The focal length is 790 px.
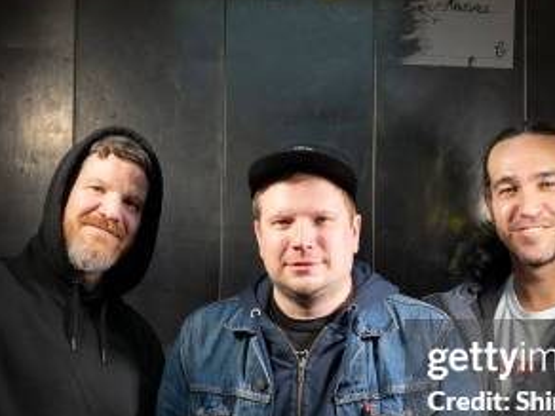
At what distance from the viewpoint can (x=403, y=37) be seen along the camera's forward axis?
118 centimetres

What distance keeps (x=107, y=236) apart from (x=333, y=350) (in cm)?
37

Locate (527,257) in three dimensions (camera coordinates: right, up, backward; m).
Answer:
(0.36, -0.07, -1.12)

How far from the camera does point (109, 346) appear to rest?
3.82 ft

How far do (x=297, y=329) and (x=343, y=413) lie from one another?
14 cm

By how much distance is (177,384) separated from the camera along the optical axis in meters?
1.15

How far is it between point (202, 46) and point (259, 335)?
44cm

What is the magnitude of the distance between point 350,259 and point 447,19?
382 mm

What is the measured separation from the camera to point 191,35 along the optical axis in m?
1.20

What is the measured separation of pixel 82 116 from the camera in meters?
1.19

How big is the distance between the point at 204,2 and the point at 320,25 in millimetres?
177

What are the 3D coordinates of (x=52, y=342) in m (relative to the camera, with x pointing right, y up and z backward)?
(-0.33, -0.20, -1.16)

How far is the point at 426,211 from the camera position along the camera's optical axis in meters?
1.17

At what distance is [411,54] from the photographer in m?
1.18

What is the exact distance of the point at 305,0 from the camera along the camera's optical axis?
120cm

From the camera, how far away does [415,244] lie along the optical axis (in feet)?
3.83

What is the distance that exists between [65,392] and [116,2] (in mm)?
580

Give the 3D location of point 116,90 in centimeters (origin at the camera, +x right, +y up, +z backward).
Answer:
(-24, 17, -119)
